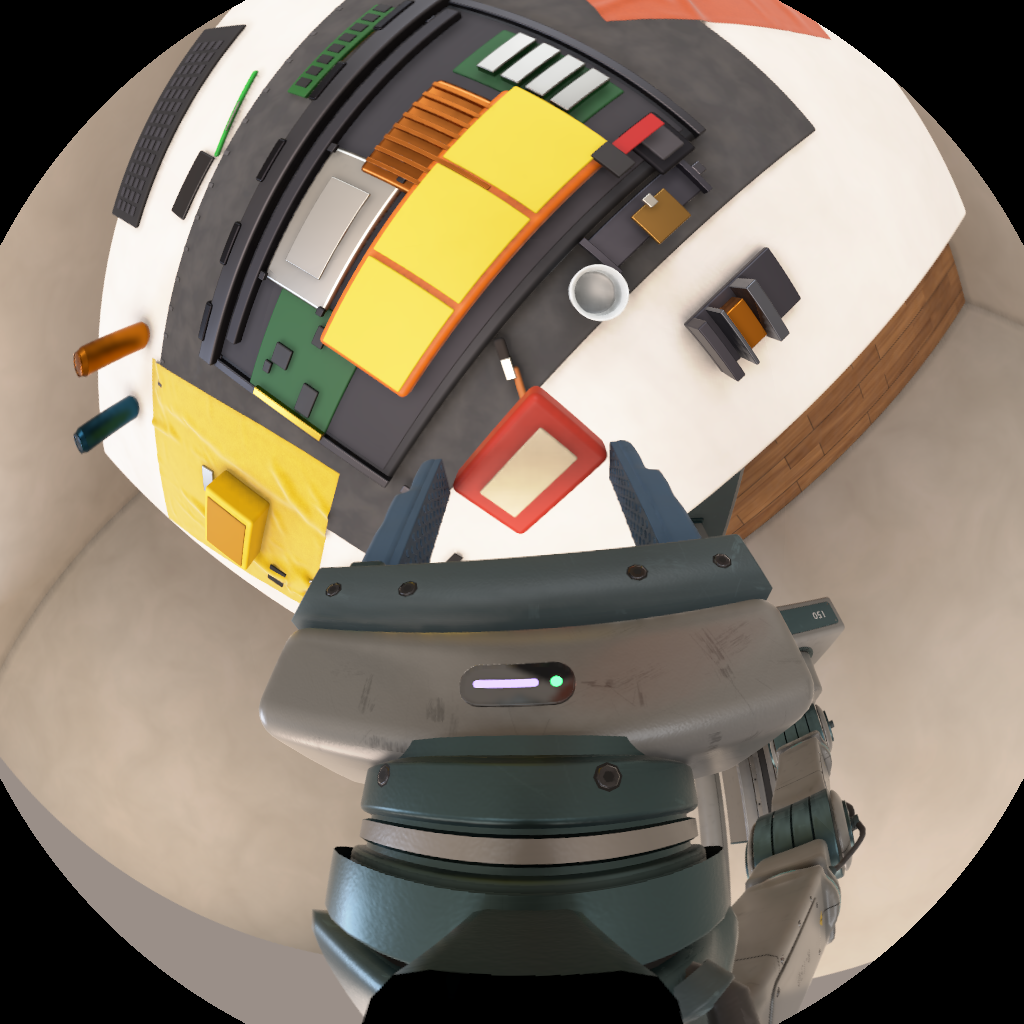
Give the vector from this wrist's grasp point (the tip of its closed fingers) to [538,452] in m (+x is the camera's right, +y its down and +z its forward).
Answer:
(0.004, -0.005, -0.014)

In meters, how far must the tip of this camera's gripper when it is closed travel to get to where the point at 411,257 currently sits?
0.321

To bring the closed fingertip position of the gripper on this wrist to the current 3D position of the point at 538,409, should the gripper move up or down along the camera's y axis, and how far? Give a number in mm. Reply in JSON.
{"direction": "up", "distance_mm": 21}

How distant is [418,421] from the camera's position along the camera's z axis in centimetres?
46.3

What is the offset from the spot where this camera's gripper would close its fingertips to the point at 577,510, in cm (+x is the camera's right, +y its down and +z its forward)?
(10.1, 1.9, 40.3)

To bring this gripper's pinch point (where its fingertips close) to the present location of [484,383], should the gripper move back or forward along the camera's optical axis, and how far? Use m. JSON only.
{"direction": "forward", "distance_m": 0.282}

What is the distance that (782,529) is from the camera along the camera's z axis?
130.4 cm

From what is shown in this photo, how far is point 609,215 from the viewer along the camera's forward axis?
29.6 cm

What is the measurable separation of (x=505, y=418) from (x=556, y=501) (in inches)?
1.82

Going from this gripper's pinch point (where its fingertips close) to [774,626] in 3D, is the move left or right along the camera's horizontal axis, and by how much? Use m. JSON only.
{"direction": "right", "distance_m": 0.043}

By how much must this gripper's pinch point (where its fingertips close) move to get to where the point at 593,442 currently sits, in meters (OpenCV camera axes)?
(0.029, -0.009, -0.015)

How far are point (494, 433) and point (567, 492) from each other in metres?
0.044

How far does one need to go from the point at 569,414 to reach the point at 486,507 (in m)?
0.060

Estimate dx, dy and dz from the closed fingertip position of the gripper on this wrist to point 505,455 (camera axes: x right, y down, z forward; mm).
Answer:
(-10, -4, -9)

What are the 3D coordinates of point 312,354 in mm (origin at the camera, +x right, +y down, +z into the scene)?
(-280, -221, 398)

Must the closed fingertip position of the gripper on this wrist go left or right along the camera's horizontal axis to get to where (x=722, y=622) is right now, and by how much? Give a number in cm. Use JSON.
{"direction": "right", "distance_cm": 3.2}

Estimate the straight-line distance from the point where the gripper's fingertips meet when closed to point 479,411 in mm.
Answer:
333

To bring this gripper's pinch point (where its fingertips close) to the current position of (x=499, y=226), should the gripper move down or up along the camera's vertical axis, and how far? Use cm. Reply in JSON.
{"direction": "up", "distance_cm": 28.1}

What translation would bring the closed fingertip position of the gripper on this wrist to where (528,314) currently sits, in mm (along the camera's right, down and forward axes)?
(13, -225, 223)

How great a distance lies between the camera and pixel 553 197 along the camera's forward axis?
0.850 ft
